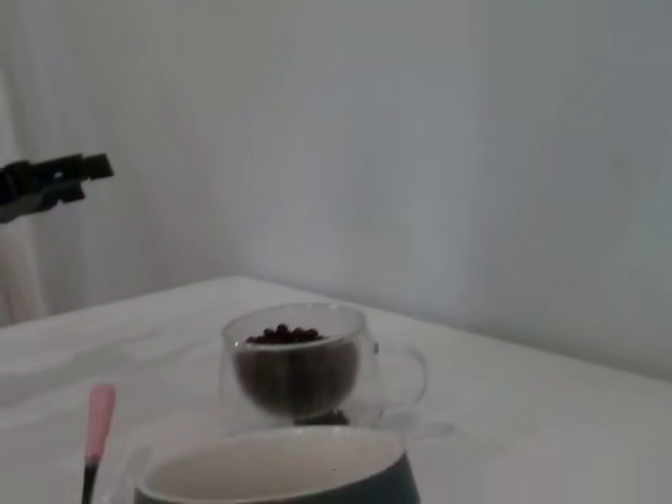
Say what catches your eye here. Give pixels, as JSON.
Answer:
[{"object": "glass", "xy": [298, 362]}, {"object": "beans", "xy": [281, 337]}]

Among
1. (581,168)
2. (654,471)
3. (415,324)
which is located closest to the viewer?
(654,471)

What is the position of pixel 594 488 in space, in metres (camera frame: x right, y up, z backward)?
(0.139, -0.130, -0.354)

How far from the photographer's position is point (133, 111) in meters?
0.905

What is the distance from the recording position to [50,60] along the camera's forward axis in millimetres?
1050

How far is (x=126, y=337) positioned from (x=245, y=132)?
0.266 meters

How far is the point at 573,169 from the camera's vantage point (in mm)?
471

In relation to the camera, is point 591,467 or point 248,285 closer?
point 591,467

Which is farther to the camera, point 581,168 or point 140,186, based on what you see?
point 140,186

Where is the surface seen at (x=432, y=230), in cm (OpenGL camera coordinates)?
(8.1, 2.1, -57.5)

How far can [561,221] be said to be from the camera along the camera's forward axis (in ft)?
1.595

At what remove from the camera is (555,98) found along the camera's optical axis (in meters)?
0.472

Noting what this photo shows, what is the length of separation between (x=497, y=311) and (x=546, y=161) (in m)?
0.136

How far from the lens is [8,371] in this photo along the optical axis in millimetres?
589

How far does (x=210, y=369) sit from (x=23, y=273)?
854 millimetres

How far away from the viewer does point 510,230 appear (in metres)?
0.518

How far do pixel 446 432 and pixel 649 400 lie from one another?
0.476 feet

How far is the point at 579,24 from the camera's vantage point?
0.452m
